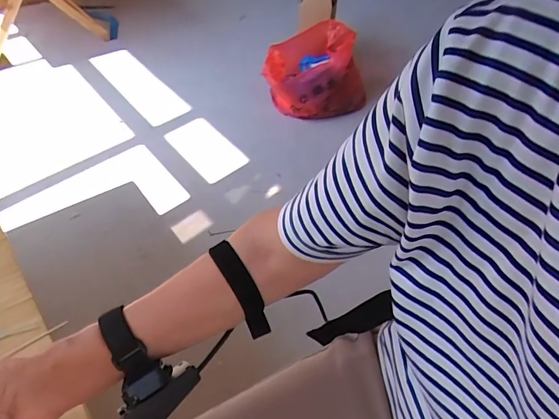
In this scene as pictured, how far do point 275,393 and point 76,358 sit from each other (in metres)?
0.23

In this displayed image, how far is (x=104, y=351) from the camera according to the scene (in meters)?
0.35

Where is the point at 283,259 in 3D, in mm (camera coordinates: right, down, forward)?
(4, 44, 367)

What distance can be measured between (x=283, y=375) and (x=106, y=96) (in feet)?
5.56

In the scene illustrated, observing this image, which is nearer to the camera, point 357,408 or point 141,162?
point 357,408

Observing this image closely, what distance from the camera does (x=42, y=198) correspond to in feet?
4.38

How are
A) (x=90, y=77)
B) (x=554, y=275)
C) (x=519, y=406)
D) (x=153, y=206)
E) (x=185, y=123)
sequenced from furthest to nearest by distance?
1. (x=90, y=77)
2. (x=185, y=123)
3. (x=153, y=206)
4. (x=519, y=406)
5. (x=554, y=275)

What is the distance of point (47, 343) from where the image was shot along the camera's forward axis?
49.3 cm

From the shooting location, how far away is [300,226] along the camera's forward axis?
33.1 centimetres

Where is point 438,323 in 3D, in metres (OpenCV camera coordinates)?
(0.110, 0.079, 0.289)

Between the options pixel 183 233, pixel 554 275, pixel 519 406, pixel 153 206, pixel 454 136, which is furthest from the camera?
pixel 153 206

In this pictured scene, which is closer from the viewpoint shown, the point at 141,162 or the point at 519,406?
the point at 519,406

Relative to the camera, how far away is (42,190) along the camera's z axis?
1.33 m

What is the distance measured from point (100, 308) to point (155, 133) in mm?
715

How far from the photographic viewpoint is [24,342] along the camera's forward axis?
487mm

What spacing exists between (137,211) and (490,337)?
47.74 inches

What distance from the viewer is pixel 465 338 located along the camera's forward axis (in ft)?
0.91

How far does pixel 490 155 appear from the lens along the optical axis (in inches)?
8.83

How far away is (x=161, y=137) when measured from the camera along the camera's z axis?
1.56 metres

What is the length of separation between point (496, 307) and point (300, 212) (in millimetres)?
151

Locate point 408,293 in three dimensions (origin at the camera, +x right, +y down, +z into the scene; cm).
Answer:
(9.2, 6.0, 29.6)

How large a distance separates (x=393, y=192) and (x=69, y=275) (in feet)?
3.51

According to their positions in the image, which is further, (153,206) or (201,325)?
(153,206)
